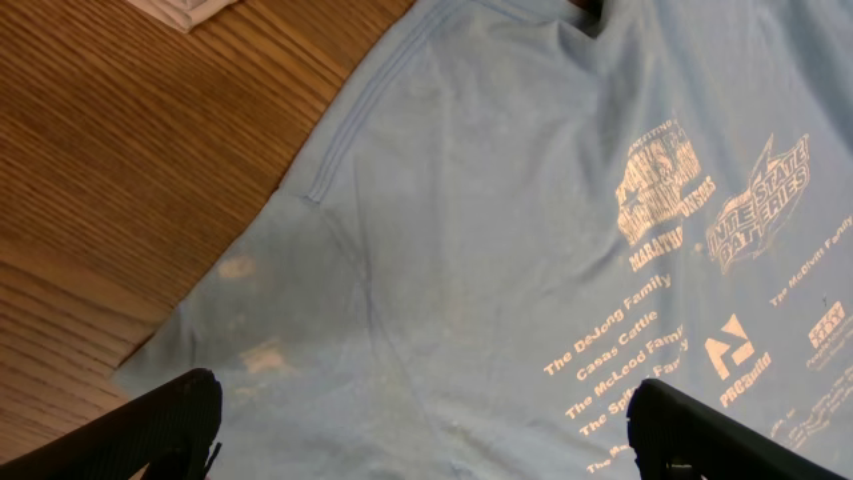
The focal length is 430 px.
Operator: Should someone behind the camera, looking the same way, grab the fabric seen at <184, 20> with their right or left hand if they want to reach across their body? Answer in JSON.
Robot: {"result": "right"}
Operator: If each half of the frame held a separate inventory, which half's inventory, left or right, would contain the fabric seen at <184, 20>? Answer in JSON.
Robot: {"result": "left"}
